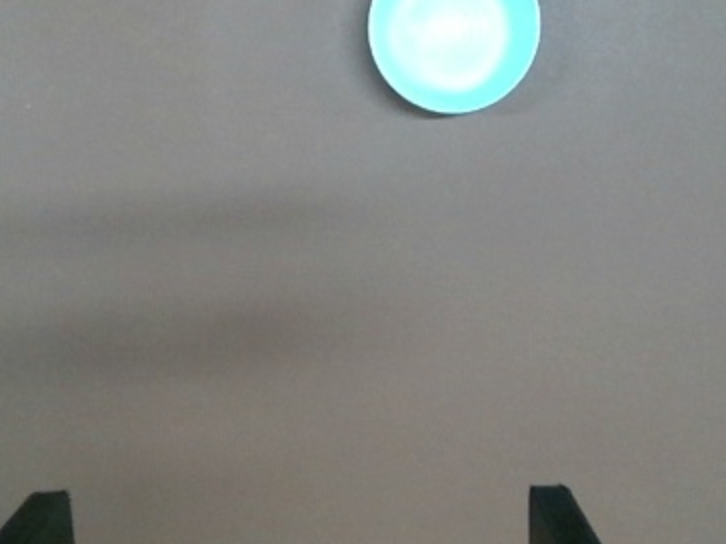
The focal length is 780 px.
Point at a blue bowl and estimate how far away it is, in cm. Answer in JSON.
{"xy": [453, 25], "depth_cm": 57.6}
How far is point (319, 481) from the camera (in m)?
0.639
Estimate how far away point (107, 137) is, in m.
0.598
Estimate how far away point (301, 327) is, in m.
0.619
